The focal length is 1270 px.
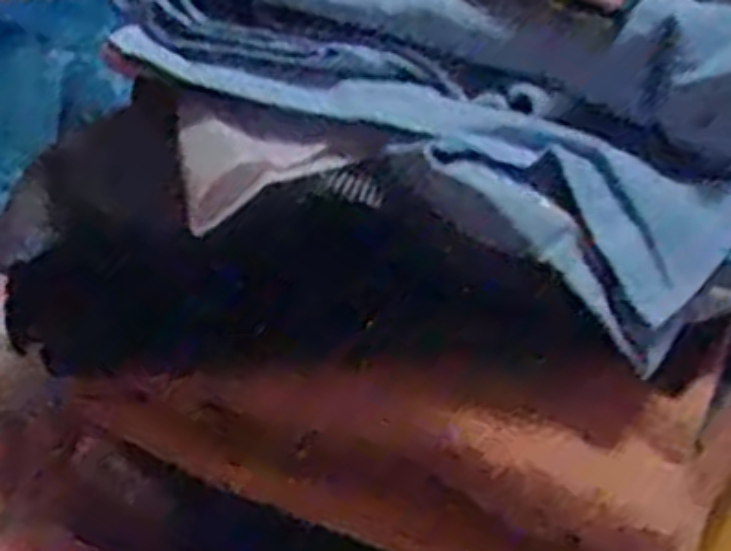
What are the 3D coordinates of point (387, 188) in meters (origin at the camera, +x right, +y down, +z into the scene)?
(0.008, -0.032, 0.467)

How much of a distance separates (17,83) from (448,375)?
0.929 meters

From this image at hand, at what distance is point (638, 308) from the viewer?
47.5 centimetres

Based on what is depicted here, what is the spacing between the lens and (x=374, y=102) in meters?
0.487

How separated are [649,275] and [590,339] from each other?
34 mm

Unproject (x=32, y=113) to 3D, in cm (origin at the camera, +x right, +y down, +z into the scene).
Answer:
(-35.1, -17.0, 132.1)

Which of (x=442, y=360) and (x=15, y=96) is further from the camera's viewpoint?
(x=15, y=96)

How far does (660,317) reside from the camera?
1.572ft

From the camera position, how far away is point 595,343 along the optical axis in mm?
496

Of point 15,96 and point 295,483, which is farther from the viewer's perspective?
point 15,96

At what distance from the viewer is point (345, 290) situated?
1.727ft

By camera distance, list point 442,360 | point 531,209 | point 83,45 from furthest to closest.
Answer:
point 83,45 > point 442,360 > point 531,209

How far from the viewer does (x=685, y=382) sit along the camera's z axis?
496mm

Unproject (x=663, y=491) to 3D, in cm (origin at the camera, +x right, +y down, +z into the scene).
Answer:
(11.4, 8.2, 49.4)

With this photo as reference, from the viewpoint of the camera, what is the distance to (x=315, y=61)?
0.503 metres

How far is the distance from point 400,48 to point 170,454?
0.725 feet

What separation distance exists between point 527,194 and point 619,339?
6.7 centimetres

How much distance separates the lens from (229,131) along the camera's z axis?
0.500m

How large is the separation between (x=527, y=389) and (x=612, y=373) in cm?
3.3

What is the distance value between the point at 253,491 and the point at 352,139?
0.616 feet

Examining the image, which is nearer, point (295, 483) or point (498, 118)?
point (498, 118)

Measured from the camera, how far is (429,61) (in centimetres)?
50.1

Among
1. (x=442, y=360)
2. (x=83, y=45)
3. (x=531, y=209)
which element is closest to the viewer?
(x=531, y=209)
